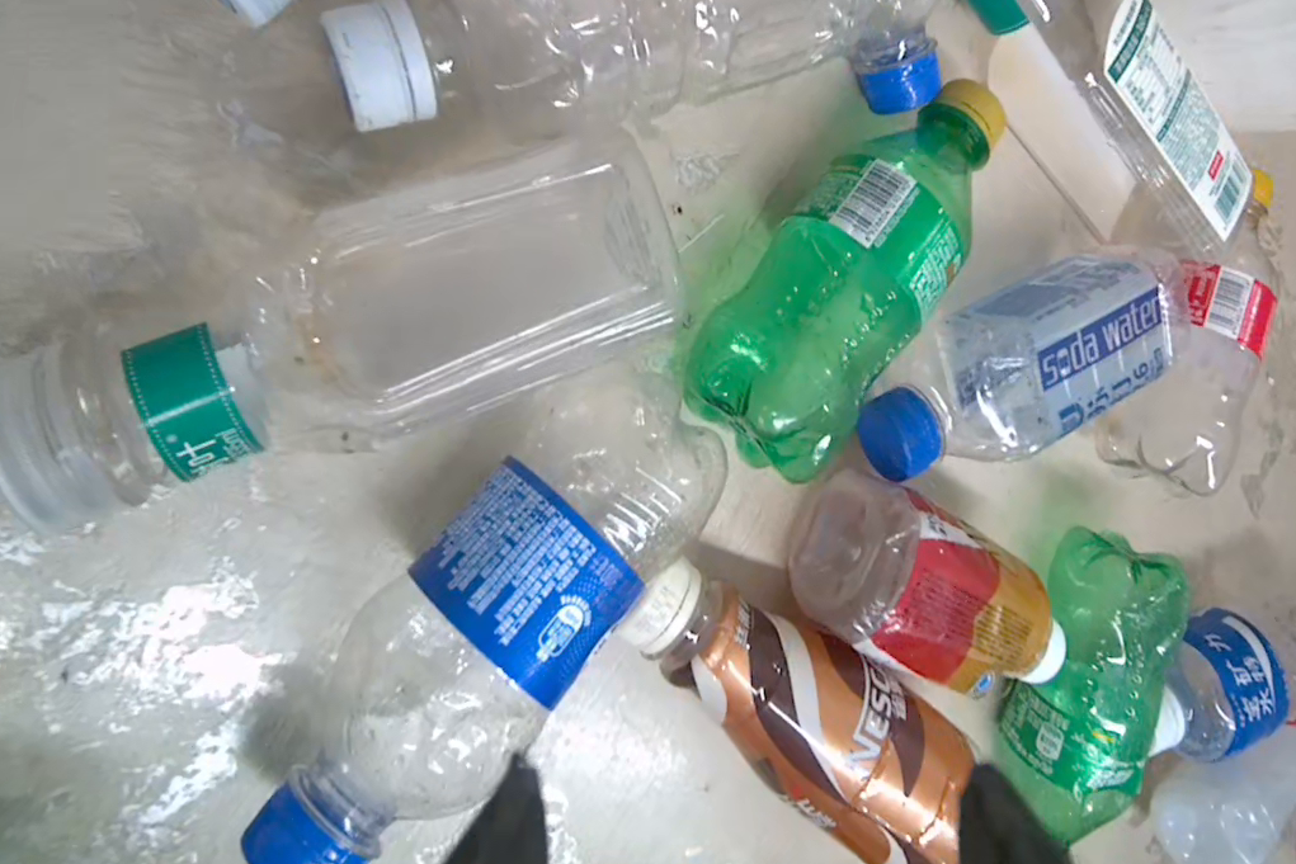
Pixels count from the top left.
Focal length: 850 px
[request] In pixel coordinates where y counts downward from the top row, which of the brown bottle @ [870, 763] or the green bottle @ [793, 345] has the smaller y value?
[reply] the green bottle
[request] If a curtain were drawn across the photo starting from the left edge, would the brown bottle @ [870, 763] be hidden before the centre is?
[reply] no
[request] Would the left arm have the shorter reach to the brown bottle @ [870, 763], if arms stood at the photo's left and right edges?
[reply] no
